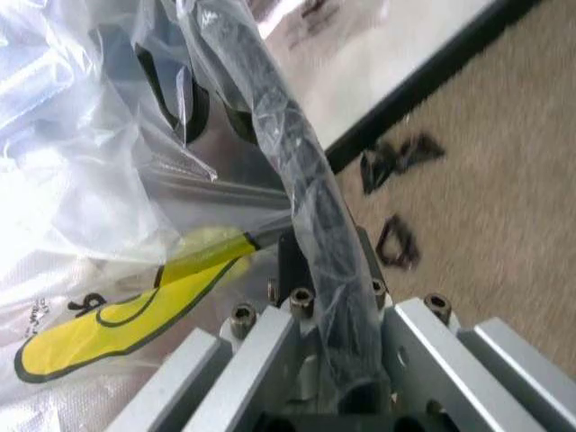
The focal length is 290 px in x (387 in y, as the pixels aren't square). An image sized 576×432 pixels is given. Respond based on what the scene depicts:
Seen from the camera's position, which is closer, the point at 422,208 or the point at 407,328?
the point at 407,328

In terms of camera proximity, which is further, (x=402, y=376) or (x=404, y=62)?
(x=404, y=62)

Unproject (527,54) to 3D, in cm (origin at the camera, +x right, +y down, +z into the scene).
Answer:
(31.8, -16.0, 37.7)

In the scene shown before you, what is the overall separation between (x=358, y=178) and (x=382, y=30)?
18.0 cm

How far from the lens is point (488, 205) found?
1.203 ft

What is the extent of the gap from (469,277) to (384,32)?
0.845ft

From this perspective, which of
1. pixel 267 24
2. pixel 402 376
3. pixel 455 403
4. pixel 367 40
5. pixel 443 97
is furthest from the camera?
pixel 443 97

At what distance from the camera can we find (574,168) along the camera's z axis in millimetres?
323

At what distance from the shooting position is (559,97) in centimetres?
34.7

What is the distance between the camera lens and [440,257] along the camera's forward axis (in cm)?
38.8

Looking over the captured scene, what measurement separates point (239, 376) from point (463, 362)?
0.051 m

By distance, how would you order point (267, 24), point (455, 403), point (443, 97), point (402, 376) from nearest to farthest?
point (455, 403) < point (402, 376) < point (267, 24) < point (443, 97)

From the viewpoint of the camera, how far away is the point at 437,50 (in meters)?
0.406

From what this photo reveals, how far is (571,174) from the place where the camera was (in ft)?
1.062

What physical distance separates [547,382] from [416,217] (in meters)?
0.386

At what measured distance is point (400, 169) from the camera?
0.452 m

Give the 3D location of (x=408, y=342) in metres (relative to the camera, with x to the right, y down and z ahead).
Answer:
(0.033, 0.025, 0.078)

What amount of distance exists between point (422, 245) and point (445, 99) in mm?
169

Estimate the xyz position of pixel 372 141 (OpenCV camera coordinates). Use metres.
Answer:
(0.145, -0.095, 0.487)

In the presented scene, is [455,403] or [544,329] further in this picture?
[544,329]

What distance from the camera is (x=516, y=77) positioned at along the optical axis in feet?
1.246

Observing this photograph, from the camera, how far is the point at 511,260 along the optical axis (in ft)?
1.110

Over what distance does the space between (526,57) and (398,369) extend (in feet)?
1.474
